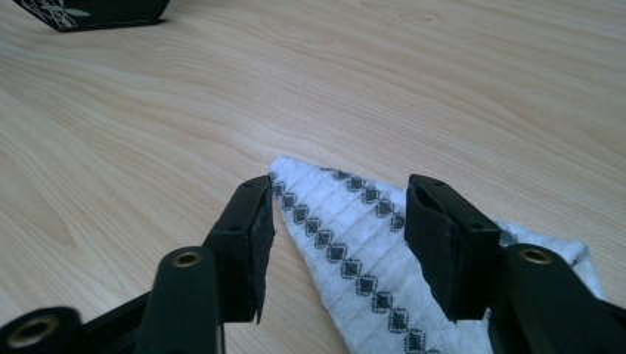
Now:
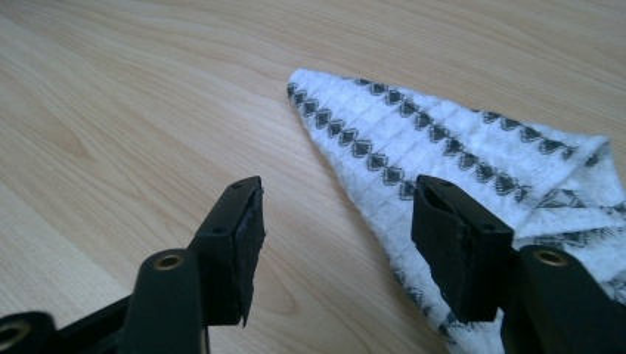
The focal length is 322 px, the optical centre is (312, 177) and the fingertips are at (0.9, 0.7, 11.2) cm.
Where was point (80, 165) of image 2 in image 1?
[65, 255]
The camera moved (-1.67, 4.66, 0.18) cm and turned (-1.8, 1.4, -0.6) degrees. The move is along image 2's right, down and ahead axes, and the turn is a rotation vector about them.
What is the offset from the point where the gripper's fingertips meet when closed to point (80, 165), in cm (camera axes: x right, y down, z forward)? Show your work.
Same point in image 1: (65, 255)
Lens distortion: small
With the camera's turn undone = (65, 255) rotated by (1.8, -1.4, 0.6) degrees = (53, 243)
Disparity in y = 243 - 165 = 78 px
Pixels from centre = 243 - 177 = 66 px
Depth = (focal length * move down - pixels from centre * move ahead) / disparity = (322 * 4.66 - 66 * 0.18) / 78 = (1500.52 - 11.88) / 78 = 1488.64 / 78 = 19.1 cm
Right of the camera = (x - centre x) * depth / focal length = (80 - 312) * 19.1 / 322 = -13.8 cm
Down from the camera = (y - centre y) * depth / focal length = (165 - 177) * 19.1 / 322 = -0.7 cm
Offset = (right, down, depth) - fingertips = (-13.8, -0.7, 19.1) - (0.9, 0.7, 11.2) = (-14.7, -1.4, 7.9) cm
Between the fingers? no
